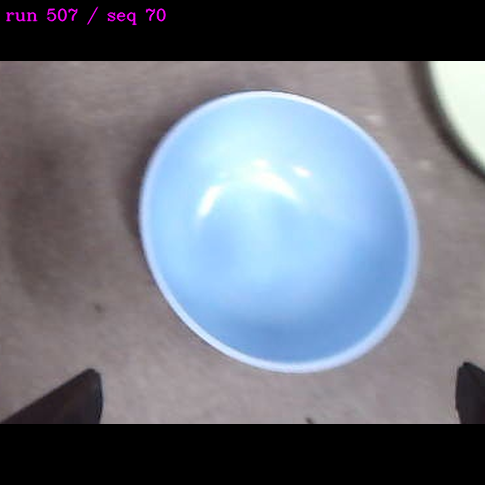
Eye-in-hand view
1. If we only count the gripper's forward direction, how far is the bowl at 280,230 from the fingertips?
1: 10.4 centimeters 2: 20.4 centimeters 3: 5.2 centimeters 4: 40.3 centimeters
2
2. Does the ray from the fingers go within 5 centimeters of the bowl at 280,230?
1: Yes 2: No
1
